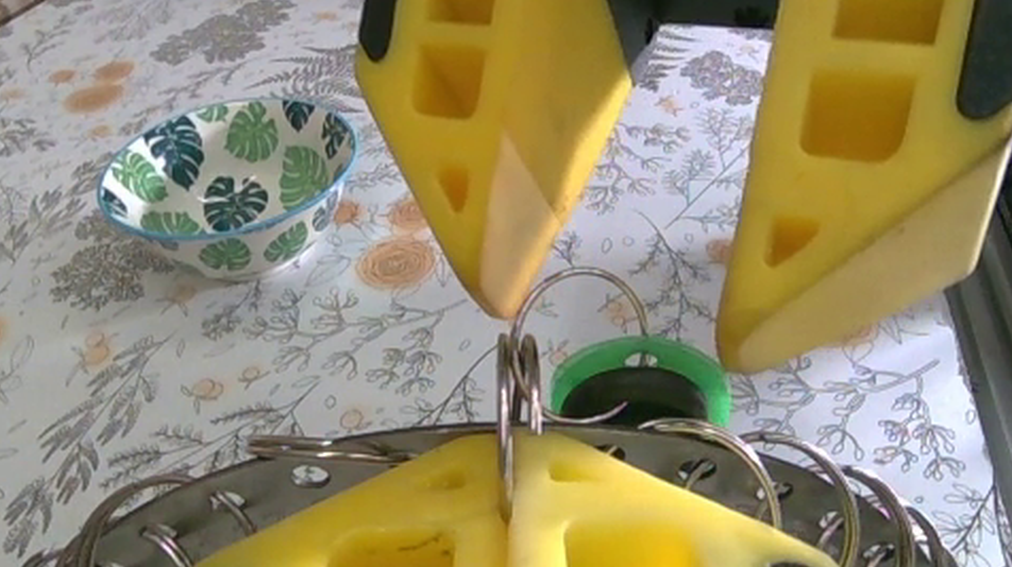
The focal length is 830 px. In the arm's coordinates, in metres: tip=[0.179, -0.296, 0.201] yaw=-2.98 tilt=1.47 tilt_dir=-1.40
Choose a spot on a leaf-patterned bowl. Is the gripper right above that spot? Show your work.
Leaf-patterned bowl: pixel (226, 179)
Spot straight below the gripper: below the picture
Gap right in the picture ~ -0.162 m
Gap up in the picture ~ 0.316 m
Picture right, in the arm's axes = (cos(yaw), sin(yaw)) = (cos(-2.98), sin(-2.98)) = (-0.987, -0.161)
Picture up, in the arm's axes = (-sin(yaw), cos(yaw)) = (0.161, -0.987)
Move = gap right * picture right + gap up * picture up = -0.162 * (-0.987, -0.161) + 0.316 * (0.161, -0.987) = (0.211, -0.286) m
New position = tip + move = (0.179, -0.296) + (0.211, -0.286) = (0.390, -0.582) m
Distance to move = sqrt(0.211**2 + (-0.286)**2) = 0.355 m
Lined up (within 0.02 m)? 0.355 >= 0.02, so no
